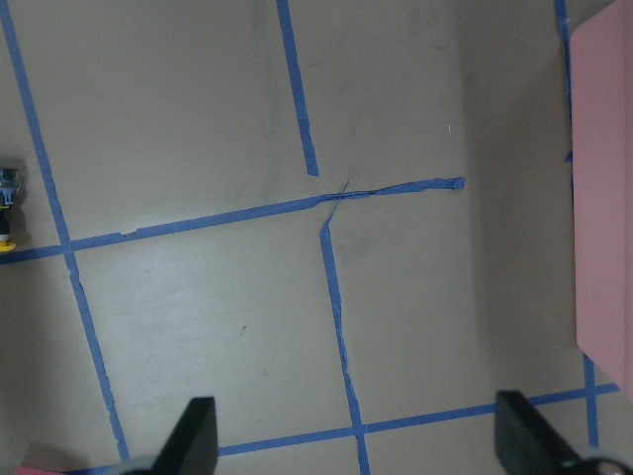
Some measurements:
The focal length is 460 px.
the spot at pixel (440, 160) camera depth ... 0.42m.
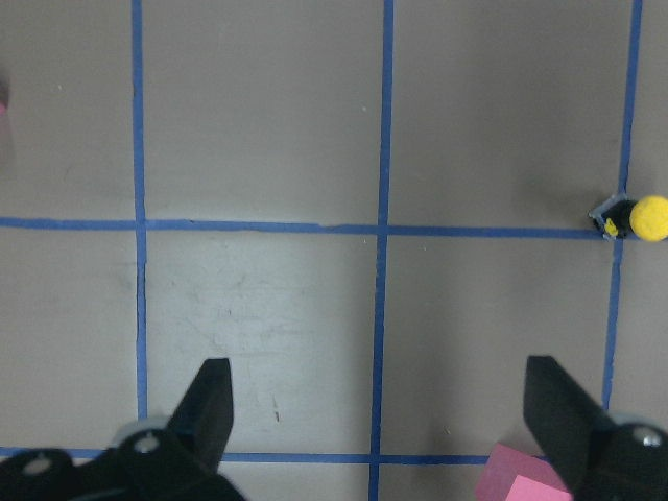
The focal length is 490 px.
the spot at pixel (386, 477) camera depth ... 0.51m.
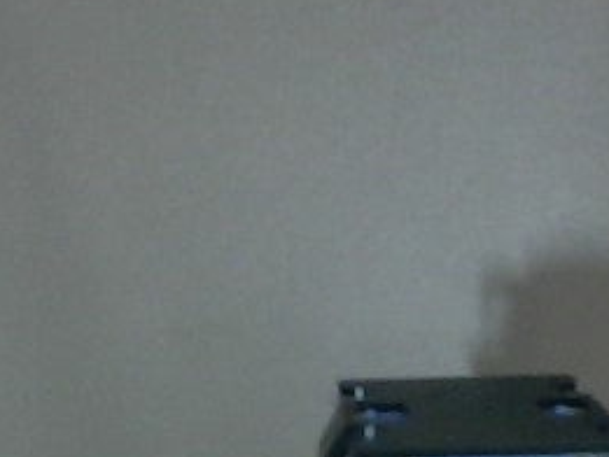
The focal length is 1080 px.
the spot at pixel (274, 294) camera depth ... 0.19m.
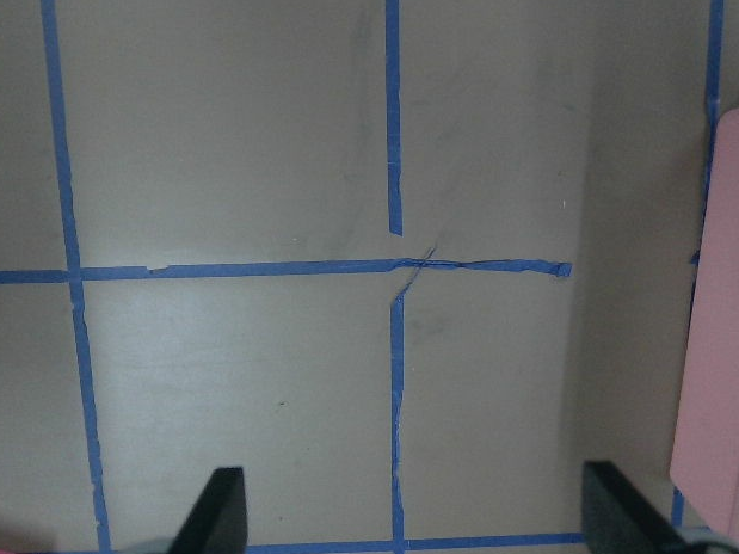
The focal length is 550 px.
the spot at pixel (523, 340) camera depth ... 0.44m.
